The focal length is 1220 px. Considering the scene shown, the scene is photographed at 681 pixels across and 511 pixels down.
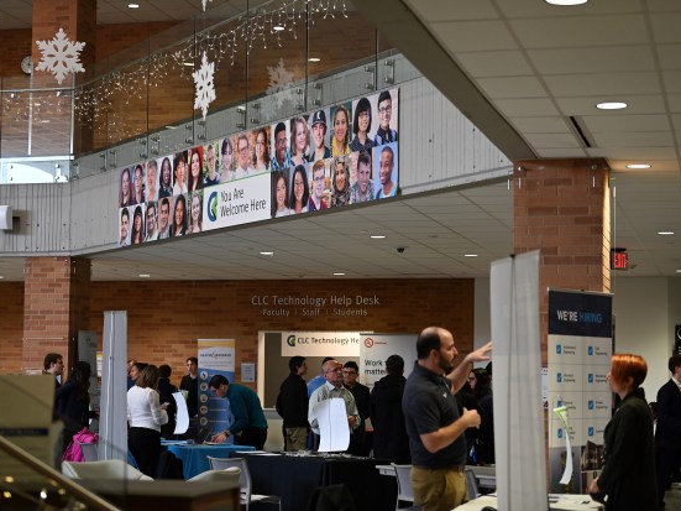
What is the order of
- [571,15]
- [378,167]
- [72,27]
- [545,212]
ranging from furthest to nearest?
[72,27]
[378,167]
[545,212]
[571,15]

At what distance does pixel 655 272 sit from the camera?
20.0m

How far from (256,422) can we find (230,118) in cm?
356

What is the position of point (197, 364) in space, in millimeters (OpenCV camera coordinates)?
(-2247, 1705, 19180)

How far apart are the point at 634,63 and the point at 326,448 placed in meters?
6.74

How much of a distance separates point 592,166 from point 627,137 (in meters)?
0.92

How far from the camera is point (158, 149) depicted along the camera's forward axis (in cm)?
1602

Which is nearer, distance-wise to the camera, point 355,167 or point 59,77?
point 355,167

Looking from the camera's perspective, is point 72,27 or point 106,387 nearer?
point 106,387

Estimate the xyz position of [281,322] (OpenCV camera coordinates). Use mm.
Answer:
(-1134, 1275, 23387)

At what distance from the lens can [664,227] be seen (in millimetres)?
13974

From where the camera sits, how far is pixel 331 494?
8.26 m

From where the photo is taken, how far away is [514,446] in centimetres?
579

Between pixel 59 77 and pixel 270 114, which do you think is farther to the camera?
pixel 59 77

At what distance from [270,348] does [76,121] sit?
6885 millimetres

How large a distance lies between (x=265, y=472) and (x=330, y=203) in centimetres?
274

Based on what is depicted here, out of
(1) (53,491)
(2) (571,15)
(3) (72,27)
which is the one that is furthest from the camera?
(3) (72,27)

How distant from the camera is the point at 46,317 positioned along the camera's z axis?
58.3ft

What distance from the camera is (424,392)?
272 inches

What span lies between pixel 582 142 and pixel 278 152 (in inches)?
190

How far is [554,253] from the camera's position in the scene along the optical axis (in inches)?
383

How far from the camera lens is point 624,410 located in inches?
271

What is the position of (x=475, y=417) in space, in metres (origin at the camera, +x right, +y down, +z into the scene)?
(0.74, 0.89, 6.72)
